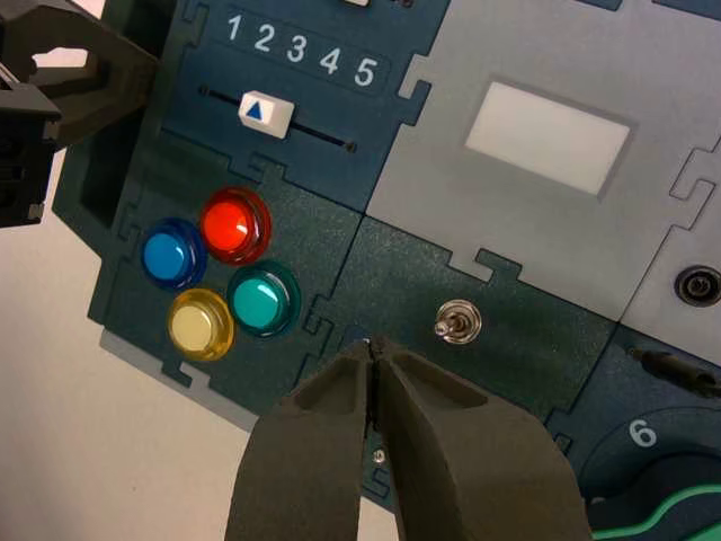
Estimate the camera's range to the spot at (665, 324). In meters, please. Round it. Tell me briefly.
It's 0.17 m away.
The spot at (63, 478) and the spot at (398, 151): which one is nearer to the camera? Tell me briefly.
The nearer one is the spot at (398, 151).
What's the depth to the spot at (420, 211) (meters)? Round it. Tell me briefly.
Estimated at 0.18 m.
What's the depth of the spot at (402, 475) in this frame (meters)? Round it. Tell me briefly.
Looks like 0.11 m.
